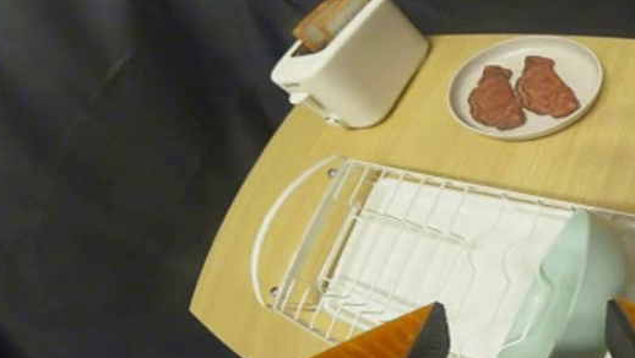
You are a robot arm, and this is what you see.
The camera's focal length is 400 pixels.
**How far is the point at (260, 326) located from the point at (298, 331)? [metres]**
0.089

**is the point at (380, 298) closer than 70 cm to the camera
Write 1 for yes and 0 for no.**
1

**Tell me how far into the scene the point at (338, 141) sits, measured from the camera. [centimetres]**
61.9

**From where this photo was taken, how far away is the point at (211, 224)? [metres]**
1.083

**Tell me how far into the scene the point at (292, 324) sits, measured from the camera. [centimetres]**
53.3

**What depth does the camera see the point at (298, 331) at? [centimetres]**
52.0

